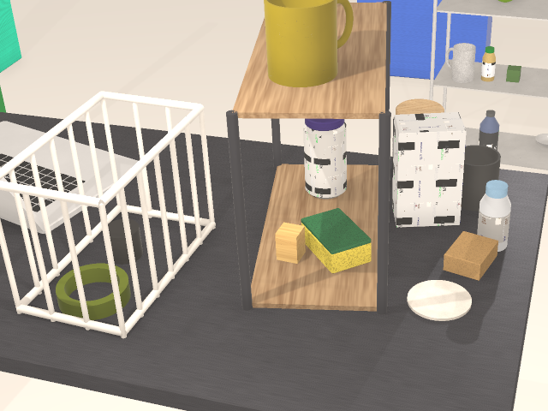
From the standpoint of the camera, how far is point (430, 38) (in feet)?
11.910

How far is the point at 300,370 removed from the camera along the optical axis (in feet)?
3.662

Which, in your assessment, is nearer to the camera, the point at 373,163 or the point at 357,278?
the point at 357,278

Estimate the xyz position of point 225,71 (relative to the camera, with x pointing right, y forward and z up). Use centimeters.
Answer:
(-20.8, 390.1, 57.5)

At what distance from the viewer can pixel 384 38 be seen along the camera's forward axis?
125.8 cm

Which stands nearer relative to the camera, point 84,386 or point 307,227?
point 84,386

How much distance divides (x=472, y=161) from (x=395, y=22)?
2.312m

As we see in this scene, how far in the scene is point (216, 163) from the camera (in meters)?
1.579

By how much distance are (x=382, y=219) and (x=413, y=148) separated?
0.219 m

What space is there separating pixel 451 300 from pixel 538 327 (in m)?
1.241

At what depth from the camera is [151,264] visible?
1.227 meters

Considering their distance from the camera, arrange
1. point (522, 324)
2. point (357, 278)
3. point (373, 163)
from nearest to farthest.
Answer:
point (522, 324)
point (357, 278)
point (373, 163)

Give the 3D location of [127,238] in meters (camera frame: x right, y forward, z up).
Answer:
(-0.187, 1.155, -0.042)

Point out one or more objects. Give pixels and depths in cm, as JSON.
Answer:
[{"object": "box", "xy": [470, 255], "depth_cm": 125.9}]

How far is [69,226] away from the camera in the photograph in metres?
1.120

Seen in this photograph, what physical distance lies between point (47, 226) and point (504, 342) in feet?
2.084

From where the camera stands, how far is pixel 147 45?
13.793 ft

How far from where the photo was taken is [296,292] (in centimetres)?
123.9
